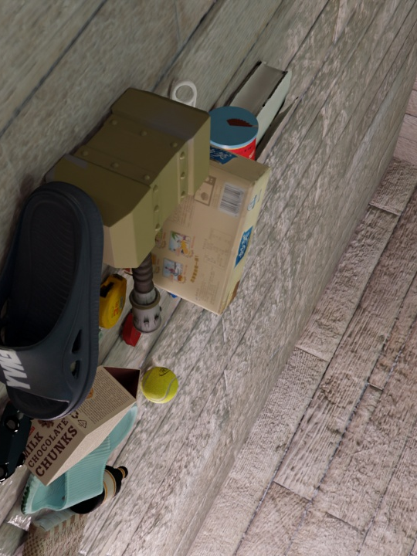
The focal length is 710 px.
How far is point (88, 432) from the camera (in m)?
0.910
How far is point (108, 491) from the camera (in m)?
1.188
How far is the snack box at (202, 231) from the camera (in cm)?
90.6
